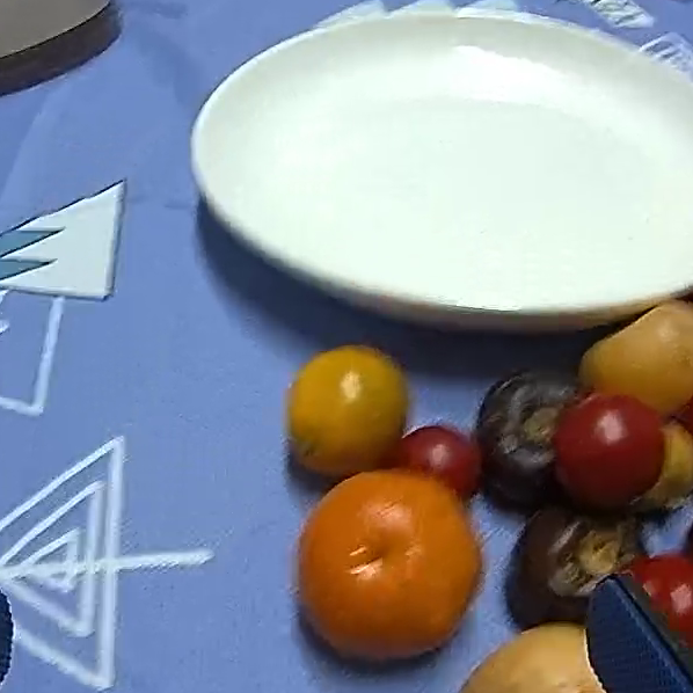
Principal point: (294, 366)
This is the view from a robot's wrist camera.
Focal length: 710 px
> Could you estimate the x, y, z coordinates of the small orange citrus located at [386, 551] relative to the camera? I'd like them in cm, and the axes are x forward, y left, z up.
[16.2, -2.0, -4.0]
